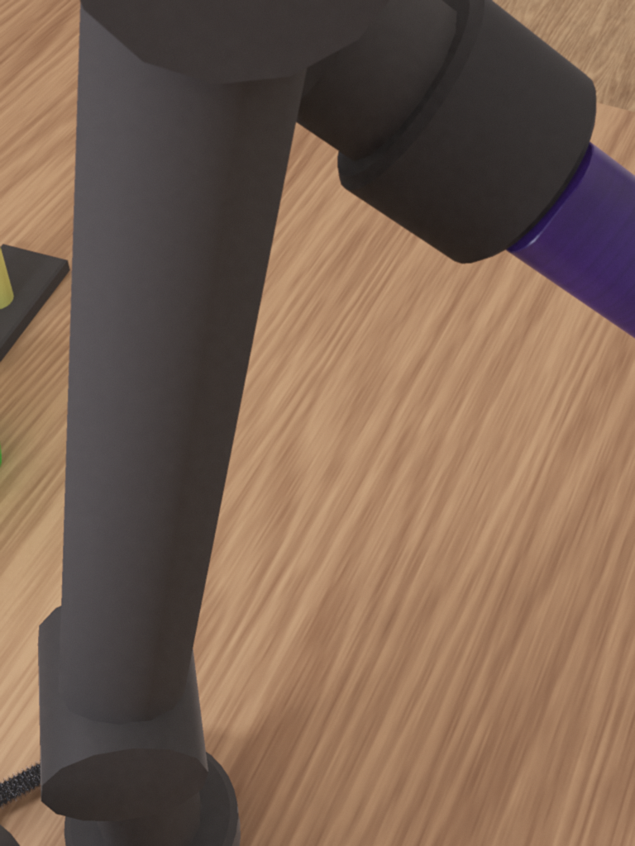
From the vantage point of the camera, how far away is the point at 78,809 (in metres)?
0.477

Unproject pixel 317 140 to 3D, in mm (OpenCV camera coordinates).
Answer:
(0, -263, 1041)

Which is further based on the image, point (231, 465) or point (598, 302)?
point (231, 465)

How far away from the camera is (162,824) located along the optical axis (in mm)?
537

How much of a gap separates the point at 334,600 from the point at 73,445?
39.2 centimetres

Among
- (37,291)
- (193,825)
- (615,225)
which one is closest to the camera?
(615,225)

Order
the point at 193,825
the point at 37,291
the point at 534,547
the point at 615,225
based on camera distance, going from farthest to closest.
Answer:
the point at 37,291
the point at 534,547
the point at 193,825
the point at 615,225

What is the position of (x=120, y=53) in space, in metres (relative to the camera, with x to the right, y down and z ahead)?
(-0.043, -0.080, 0.241)

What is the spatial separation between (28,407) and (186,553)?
1.575ft

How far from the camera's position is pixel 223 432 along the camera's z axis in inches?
13.35

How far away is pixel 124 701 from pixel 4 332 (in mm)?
480

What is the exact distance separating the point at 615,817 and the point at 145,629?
1.148ft

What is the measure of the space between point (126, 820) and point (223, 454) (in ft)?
0.833

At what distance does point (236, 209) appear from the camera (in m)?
0.270

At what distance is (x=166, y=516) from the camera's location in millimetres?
354

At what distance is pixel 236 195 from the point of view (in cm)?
26.7

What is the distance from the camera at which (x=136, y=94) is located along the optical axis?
245 mm

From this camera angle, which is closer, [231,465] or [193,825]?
[193,825]

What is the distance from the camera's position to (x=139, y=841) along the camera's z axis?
54.4 centimetres

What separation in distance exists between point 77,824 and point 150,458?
33.2cm

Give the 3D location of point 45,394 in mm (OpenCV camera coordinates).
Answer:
(-202, -21, 831)

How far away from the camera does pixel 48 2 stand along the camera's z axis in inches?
47.46

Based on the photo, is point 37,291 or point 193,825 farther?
point 37,291
